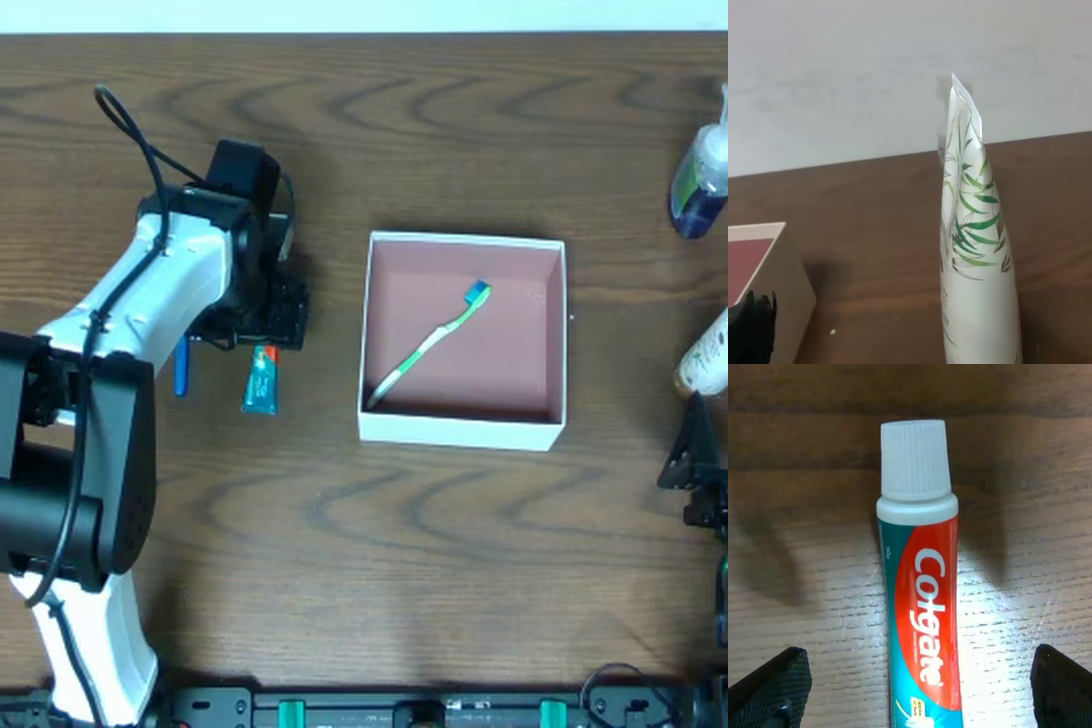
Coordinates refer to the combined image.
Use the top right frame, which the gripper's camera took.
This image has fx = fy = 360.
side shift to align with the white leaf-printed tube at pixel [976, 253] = right by 1.3 centimetres
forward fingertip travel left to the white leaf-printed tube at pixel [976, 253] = 7.0 centimetres
